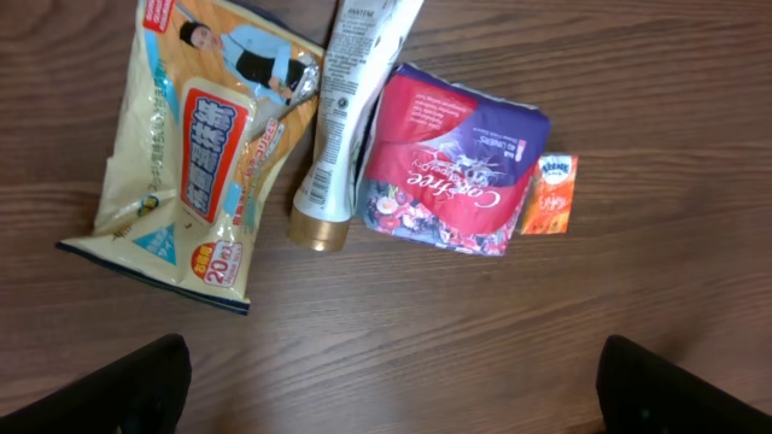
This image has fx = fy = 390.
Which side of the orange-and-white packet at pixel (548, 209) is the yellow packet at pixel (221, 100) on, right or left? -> left
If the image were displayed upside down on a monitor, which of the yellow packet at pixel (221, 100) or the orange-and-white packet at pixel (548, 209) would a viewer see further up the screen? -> the orange-and-white packet
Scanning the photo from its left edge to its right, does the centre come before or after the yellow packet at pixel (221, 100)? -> after
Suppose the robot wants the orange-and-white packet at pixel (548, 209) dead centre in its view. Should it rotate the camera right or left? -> right
